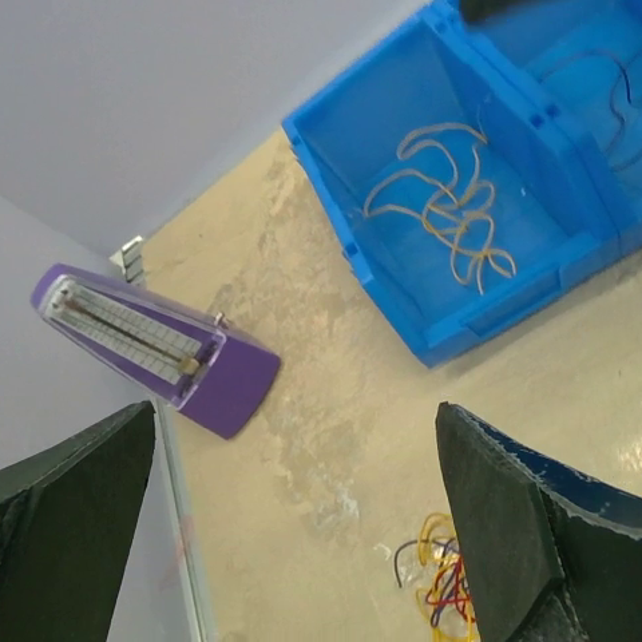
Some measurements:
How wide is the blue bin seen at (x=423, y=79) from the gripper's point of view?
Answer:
approximately 0.150 m
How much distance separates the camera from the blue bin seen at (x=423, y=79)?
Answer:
approximately 0.454 m
